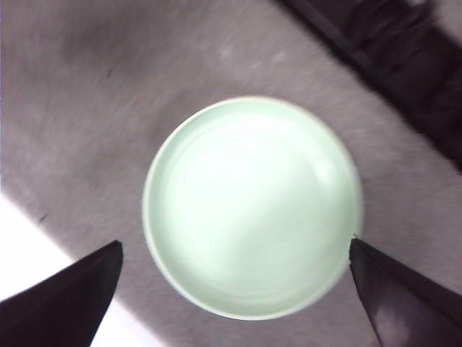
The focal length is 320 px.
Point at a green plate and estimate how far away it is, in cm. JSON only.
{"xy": [253, 200], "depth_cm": 32.7}
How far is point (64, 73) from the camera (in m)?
0.34
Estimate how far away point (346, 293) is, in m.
0.33
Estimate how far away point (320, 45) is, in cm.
38.2
